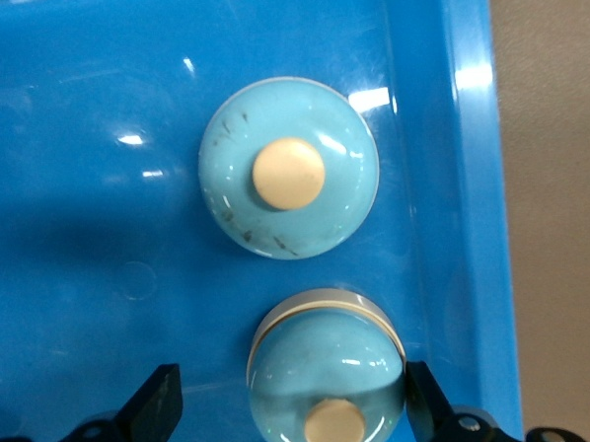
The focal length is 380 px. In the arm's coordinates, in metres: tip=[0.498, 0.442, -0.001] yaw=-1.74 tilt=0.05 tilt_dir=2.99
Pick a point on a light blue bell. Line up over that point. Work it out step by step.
Light blue bell: pixel (326, 392)
Where the gripper would land: (292, 369)
Error right in the picture ≈ 0.014 m
Error up in the picture ≈ 0.013 m (as if seen from straight overhead; perspective puts the point's pixel below the landing spot)
Picture right, in the arm's axes = (cos(yaw), sin(yaw)) = (cos(-1.74), sin(-1.74)) = (-0.168, -0.986)
Picture up, in the arm's axes = (-sin(yaw), cos(yaw)) = (0.986, -0.168)
Move = error right · picture right + error up · picture up = 0.014 · (-0.168, -0.986) + 0.013 · (0.986, -0.168) = (0.010, -0.016) m
Target = tip + move = (0.498, 0.442) + (0.010, -0.016) = (0.508, 0.426) m
Length of the move = √(0.010² + (-0.016)²) = 0.019 m
Already lined up (within 0.02 m)? 0.019 < 0.02, so yes
